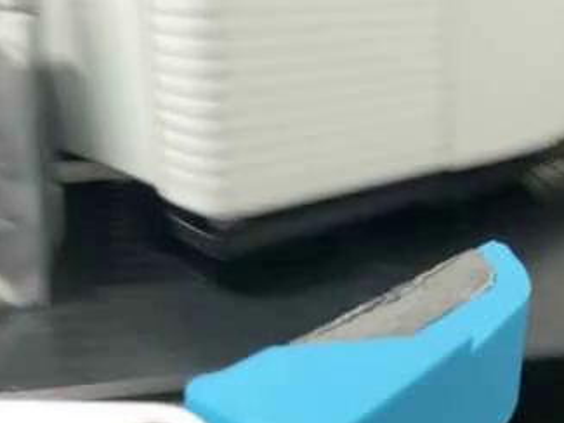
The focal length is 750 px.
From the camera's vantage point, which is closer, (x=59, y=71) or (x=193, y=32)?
(x=193, y=32)

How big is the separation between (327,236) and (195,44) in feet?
0.43

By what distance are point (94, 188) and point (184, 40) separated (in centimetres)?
21.6

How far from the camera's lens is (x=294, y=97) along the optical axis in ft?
1.00

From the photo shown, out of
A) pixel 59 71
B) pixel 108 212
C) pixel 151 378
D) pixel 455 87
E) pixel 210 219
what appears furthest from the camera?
pixel 108 212

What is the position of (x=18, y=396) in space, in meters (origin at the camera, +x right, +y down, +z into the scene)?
(-0.086, 0.061, 0.275)

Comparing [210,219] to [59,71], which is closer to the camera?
[210,219]

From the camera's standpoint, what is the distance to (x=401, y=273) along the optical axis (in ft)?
1.09

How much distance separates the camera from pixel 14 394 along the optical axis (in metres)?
0.28

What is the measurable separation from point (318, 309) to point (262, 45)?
108mm

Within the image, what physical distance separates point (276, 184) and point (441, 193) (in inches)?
3.97

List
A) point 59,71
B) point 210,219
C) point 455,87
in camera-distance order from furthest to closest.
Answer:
1. point 59,71
2. point 455,87
3. point 210,219

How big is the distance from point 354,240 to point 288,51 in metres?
0.11

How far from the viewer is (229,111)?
292 millimetres

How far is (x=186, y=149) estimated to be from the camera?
0.995 feet

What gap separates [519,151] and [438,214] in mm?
55

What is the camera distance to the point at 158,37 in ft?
0.99

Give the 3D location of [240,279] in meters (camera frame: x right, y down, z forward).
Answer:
(-0.018, 0.030, 0.342)

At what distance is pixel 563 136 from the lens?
409mm

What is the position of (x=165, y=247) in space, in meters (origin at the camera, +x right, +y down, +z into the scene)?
(-0.056, 0.017, 0.385)

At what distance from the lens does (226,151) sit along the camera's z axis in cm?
29.6

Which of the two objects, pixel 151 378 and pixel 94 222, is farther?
pixel 94 222

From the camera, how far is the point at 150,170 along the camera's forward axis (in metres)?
0.33
